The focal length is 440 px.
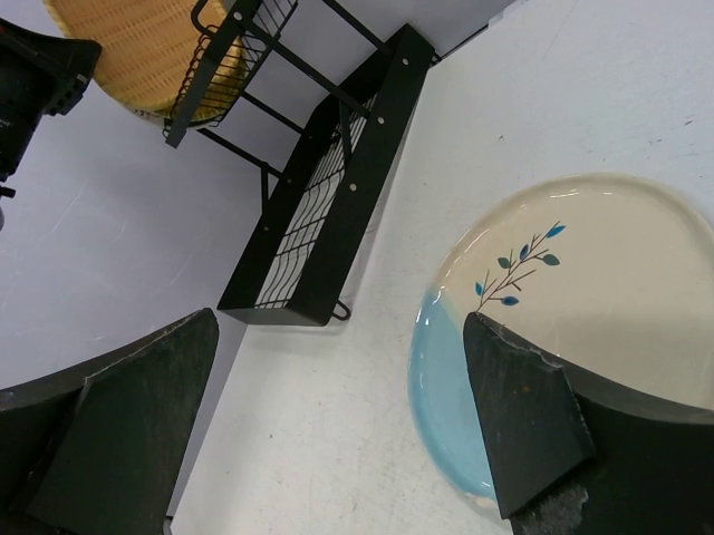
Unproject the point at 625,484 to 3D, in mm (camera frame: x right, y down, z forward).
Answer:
(38, 30, 61)

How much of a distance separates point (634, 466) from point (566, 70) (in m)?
0.365

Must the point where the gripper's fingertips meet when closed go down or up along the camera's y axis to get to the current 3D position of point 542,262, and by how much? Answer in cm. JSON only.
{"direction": "up", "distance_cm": 2.4}

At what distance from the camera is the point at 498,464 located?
4.53 inches

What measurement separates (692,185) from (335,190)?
46.9 centimetres

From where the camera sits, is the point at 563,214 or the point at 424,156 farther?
the point at 424,156

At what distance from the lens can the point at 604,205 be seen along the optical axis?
25.7 cm

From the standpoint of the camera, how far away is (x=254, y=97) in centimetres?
76.2

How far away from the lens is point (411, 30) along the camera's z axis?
55.6 cm

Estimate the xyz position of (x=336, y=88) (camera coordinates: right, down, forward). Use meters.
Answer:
(-0.024, -0.209, 0.491)

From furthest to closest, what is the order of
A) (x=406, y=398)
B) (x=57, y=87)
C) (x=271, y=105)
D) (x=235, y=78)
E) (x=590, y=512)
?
(x=271, y=105)
(x=235, y=78)
(x=57, y=87)
(x=406, y=398)
(x=590, y=512)

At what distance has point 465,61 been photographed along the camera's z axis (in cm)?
48.9

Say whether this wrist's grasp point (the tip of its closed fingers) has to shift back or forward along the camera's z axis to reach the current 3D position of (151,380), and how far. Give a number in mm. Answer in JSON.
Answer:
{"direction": "back", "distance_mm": 46}

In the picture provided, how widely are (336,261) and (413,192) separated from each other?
11.1cm

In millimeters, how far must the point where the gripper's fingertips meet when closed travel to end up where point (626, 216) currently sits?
188

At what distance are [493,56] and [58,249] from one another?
0.666m

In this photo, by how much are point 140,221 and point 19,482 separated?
740 mm

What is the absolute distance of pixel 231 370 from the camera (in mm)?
740

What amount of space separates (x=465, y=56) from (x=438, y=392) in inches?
15.26

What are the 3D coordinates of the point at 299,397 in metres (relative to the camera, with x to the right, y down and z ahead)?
(-0.066, 0.140, 0.496)

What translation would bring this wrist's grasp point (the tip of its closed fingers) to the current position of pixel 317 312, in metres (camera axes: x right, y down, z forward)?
(-0.035, 0.023, 0.303)

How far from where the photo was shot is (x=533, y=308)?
270mm

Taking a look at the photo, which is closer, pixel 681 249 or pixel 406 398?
pixel 681 249

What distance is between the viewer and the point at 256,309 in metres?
0.520

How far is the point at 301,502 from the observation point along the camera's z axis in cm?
40.8

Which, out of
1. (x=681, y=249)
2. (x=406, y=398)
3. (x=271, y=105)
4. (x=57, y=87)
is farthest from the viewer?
(x=271, y=105)

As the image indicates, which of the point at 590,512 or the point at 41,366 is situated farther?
the point at 41,366
